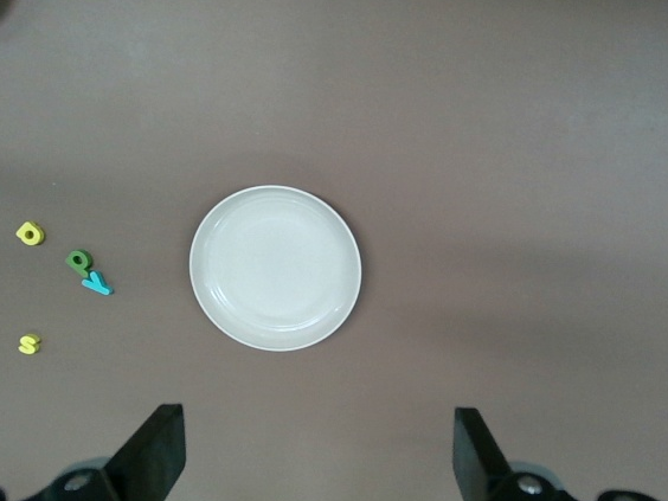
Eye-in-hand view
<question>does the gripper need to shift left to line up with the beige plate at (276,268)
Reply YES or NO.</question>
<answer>YES.</answer>
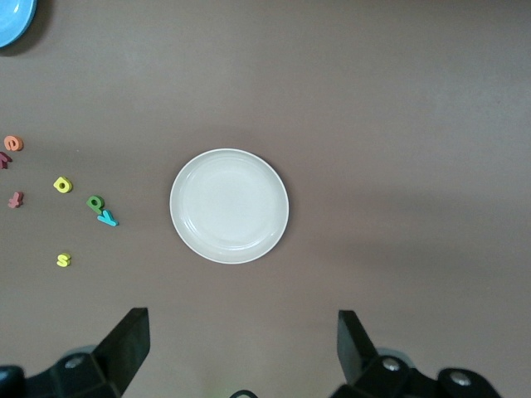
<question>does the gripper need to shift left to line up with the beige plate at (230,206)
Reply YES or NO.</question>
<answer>YES.</answer>
